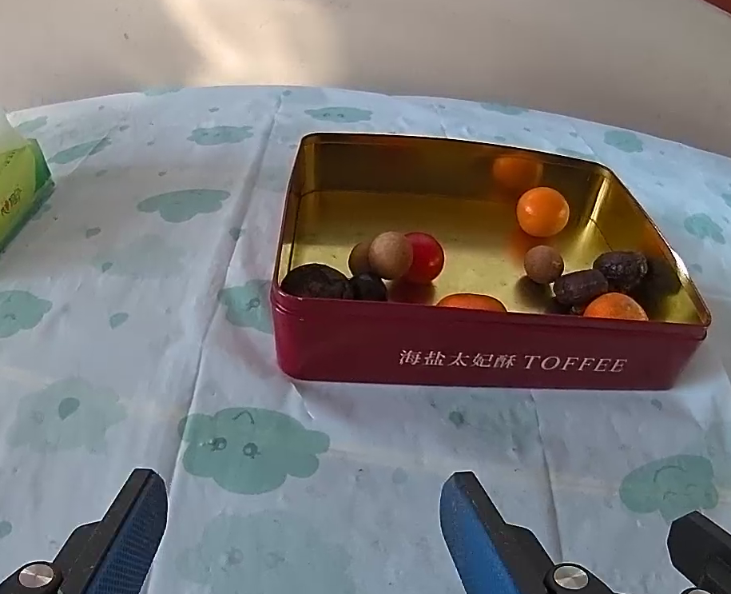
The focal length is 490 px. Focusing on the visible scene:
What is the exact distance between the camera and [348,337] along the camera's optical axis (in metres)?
0.22

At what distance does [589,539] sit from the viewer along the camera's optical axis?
0.18m

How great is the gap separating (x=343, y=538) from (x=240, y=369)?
0.328 ft

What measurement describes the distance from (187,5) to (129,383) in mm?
581

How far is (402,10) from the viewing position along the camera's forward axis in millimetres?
576

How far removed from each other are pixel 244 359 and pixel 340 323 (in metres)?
0.06

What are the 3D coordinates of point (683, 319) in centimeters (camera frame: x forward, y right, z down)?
(24.7, 18.9, 0.8)

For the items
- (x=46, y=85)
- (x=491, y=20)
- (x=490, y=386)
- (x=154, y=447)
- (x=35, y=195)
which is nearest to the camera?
(x=154, y=447)

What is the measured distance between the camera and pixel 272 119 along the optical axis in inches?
18.44

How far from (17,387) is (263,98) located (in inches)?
16.10

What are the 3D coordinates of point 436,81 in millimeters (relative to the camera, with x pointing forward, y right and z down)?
(640, 106, -302)

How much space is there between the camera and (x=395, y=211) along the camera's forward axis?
0.35 metres

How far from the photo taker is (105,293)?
271 millimetres

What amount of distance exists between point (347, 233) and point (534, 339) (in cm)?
15.4

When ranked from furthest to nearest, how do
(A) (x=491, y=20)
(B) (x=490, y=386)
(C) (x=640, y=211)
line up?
(A) (x=491, y=20) > (C) (x=640, y=211) > (B) (x=490, y=386)

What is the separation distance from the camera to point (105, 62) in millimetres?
613

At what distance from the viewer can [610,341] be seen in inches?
8.63

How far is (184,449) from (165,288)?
11.3 cm

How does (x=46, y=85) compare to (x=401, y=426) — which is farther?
(x=46, y=85)

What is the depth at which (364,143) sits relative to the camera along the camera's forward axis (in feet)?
1.11

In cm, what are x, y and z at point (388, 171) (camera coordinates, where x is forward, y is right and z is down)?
(35.3, 1.8, -9.2)

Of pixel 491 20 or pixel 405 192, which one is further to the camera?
pixel 491 20
